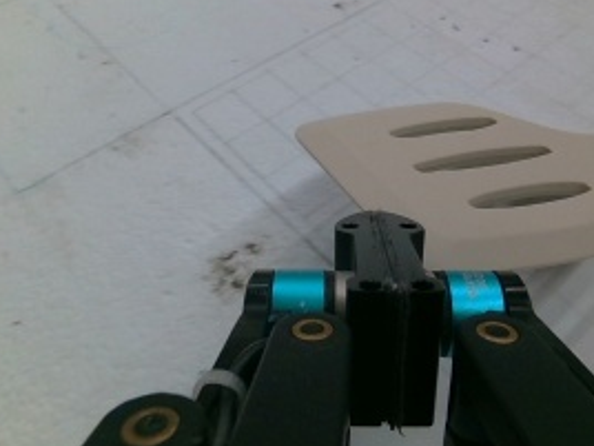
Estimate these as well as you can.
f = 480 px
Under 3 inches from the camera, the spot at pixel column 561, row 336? No.
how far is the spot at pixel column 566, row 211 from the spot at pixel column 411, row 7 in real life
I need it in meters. About 0.151 meters, straight-line.
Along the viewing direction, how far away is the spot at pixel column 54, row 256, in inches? Close to 6.5 inches.
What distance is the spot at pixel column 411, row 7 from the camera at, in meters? I'd estimate 0.240 meters.
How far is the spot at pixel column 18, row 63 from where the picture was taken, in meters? I'd estimate 0.227 meters.
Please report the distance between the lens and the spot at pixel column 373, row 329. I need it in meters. 0.079 meters from the camera.
